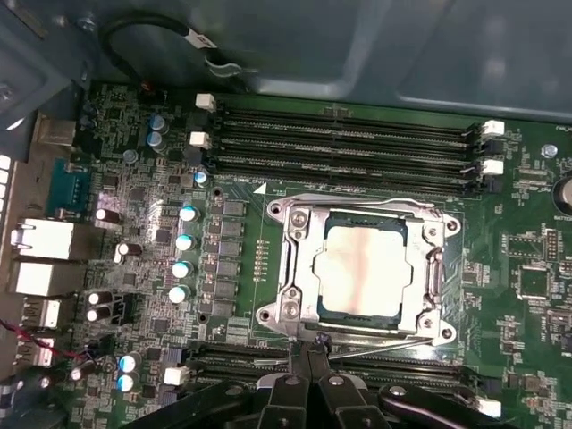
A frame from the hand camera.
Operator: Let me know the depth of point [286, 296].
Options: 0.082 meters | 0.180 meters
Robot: 0.180 meters
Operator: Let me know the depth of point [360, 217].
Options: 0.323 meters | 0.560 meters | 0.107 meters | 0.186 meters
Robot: 0.186 meters
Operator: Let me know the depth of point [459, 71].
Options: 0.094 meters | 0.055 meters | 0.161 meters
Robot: 0.161 meters
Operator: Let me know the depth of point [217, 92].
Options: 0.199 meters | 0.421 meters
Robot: 0.199 meters
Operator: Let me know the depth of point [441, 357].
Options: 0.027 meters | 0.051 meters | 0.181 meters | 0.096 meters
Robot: 0.181 meters
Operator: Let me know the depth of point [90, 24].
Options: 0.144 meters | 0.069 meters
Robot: 0.144 meters
